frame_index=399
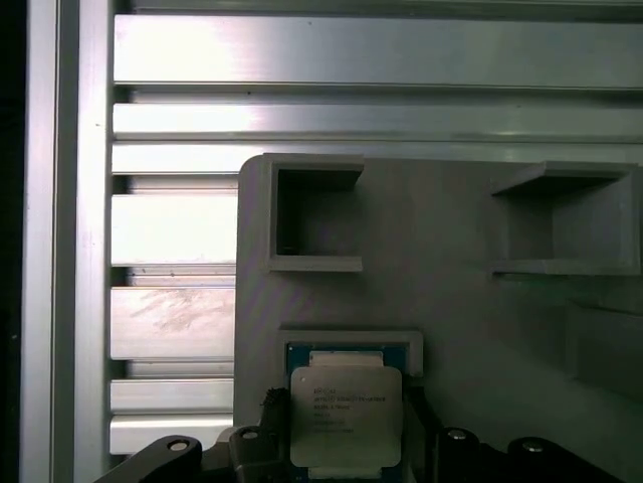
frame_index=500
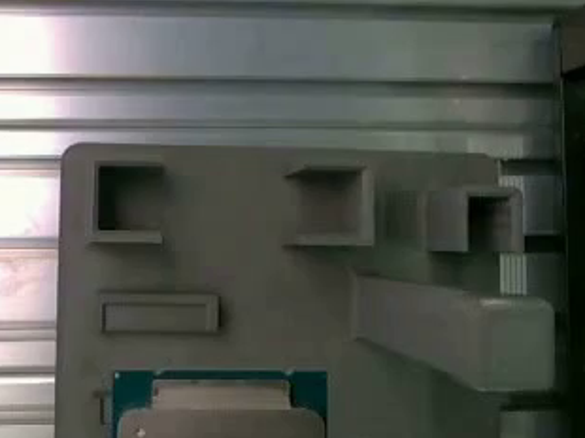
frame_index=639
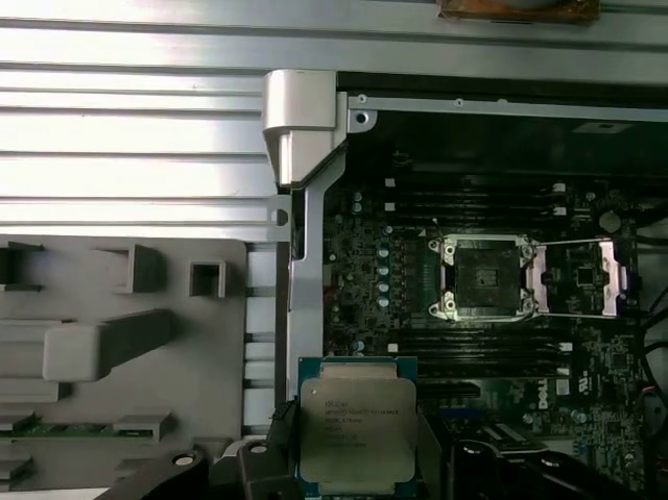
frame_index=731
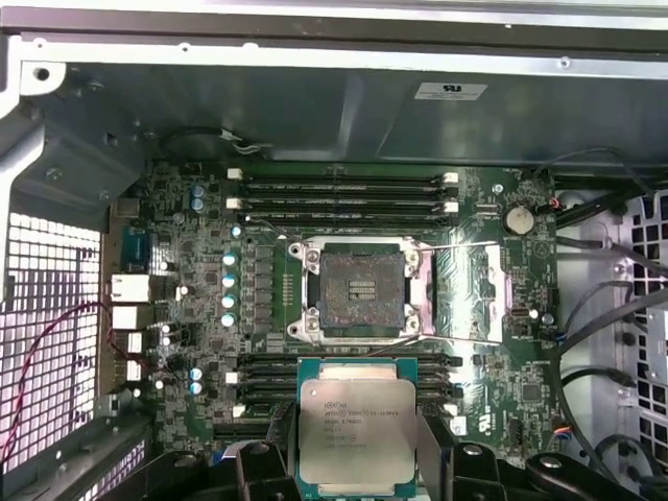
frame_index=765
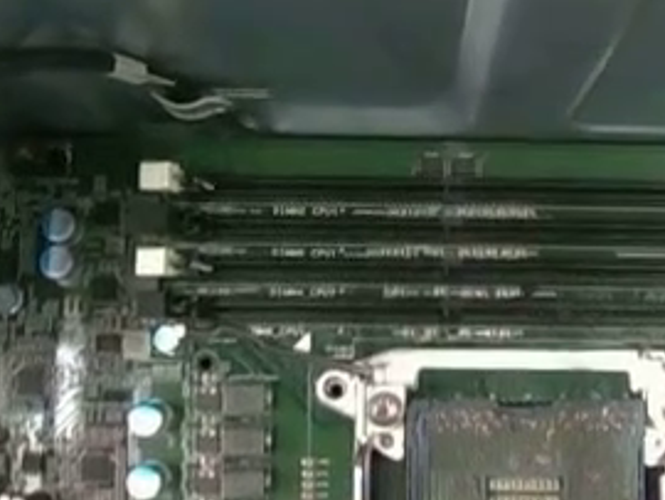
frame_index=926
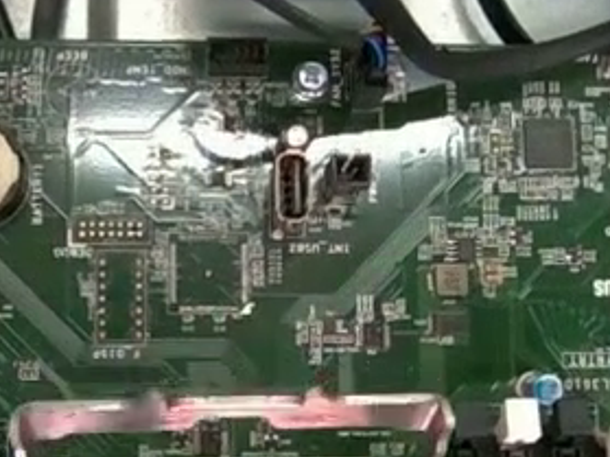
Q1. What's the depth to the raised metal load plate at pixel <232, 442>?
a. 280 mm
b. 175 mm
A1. b

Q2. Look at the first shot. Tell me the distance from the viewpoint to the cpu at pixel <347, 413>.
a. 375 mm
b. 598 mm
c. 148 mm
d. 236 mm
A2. c

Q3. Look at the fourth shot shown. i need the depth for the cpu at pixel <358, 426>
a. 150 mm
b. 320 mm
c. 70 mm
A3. a

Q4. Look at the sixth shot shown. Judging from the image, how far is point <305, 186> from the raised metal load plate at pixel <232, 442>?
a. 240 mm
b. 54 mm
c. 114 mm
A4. b

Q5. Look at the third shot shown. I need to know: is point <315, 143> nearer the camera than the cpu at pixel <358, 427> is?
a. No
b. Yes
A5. a

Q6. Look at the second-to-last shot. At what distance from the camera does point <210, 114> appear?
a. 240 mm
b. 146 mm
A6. a

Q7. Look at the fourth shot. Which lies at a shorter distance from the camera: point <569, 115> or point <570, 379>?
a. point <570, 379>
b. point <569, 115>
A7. b

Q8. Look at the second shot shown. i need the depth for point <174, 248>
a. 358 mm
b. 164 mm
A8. a

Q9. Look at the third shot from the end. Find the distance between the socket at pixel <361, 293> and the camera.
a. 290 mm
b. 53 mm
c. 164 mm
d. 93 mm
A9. a

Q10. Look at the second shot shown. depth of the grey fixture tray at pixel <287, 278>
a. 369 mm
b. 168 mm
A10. a

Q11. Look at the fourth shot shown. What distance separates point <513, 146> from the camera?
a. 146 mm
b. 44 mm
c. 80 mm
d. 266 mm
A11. d

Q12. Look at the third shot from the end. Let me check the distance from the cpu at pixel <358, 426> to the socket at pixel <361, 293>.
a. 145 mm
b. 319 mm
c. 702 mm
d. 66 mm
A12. a

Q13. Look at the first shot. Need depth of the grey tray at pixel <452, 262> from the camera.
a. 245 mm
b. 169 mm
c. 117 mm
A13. b

